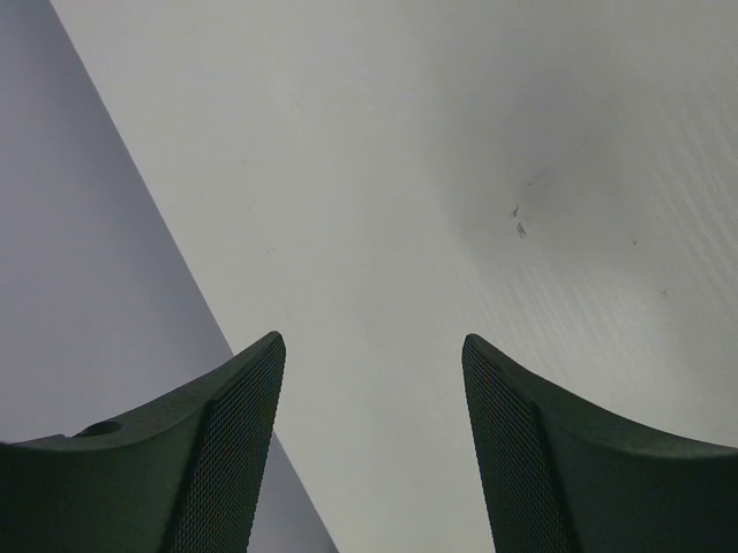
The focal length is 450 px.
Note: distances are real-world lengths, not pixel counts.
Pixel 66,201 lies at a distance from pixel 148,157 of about 8.7 centimetres.
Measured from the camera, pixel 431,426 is 27.5 centimetres away.
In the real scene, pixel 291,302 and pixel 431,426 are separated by 12.7 centimetres, point to point.
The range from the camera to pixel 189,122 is 31.8 centimetres.
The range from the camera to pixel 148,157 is 36.8 centimetres.
